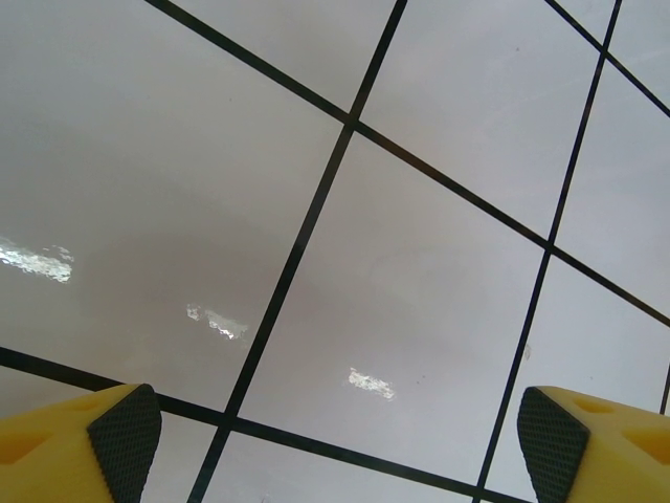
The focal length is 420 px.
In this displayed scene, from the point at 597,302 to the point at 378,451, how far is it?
12.0cm

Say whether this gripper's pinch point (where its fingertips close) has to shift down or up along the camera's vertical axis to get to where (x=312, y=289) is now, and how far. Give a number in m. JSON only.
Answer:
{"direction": "up", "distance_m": 0.023}

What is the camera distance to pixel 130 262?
109 millimetres

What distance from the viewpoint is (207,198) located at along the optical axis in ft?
0.39

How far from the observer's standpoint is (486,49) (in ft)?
0.53

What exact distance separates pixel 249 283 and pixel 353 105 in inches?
2.66

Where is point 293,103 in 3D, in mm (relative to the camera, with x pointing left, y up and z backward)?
(12, 47, -129)

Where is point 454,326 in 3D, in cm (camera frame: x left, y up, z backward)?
(-4.4, -2.6, -15.0)

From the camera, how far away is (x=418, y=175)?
0.480 feet

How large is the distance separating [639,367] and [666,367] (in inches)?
0.85

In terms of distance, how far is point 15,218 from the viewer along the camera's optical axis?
9.9 cm

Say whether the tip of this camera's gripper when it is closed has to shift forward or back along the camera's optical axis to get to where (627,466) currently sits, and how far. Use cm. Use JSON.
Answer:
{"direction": "back", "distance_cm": 3.2}

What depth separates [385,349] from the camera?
0.454 ft

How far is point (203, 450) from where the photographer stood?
11.4 cm

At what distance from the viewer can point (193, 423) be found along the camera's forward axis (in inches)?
4.47

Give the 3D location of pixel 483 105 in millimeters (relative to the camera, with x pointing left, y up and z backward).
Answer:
(-58, 58, -160)

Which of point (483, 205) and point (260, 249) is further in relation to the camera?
point (483, 205)

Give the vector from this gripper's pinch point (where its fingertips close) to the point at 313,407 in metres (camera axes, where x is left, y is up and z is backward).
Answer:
(0.007, -0.013, -0.034)

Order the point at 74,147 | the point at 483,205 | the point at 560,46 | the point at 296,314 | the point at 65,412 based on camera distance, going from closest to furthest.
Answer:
the point at 65,412
the point at 74,147
the point at 296,314
the point at 483,205
the point at 560,46

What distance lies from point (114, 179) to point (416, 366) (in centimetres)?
11.0

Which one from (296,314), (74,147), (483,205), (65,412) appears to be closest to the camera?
(65,412)

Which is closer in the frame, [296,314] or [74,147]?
[74,147]

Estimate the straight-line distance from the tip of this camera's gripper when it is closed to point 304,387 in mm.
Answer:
35

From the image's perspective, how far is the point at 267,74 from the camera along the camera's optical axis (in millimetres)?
126

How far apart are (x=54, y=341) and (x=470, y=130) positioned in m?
0.15

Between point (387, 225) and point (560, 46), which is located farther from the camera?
point (560, 46)

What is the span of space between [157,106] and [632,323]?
21.7 cm
